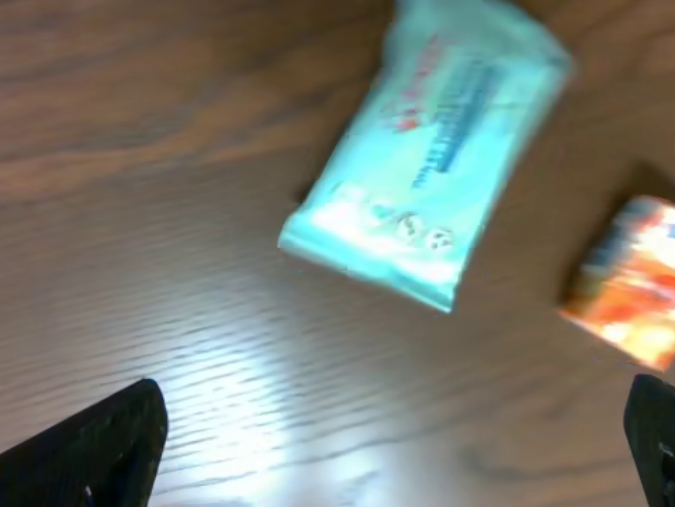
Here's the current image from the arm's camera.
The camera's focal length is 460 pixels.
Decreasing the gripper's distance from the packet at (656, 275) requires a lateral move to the right.
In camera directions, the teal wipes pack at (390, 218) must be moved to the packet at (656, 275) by 13.0 centimetres to the right, 2.6 centimetres down and 2.3 centimetres forward.
